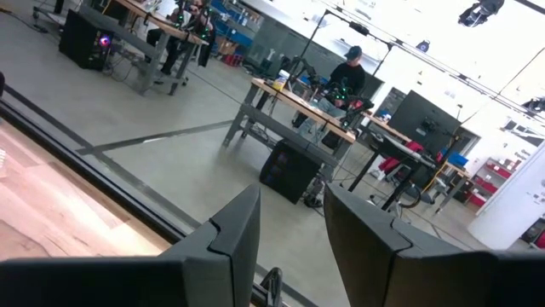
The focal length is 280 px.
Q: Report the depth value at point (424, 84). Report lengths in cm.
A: 406.1 cm
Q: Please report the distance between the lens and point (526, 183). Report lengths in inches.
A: 172.2 in
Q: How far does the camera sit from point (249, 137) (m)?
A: 3.854 m
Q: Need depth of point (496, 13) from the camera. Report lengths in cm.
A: 359.4 cm
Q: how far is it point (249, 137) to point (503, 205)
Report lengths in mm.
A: 4333 mm
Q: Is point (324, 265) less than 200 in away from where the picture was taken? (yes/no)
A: yes
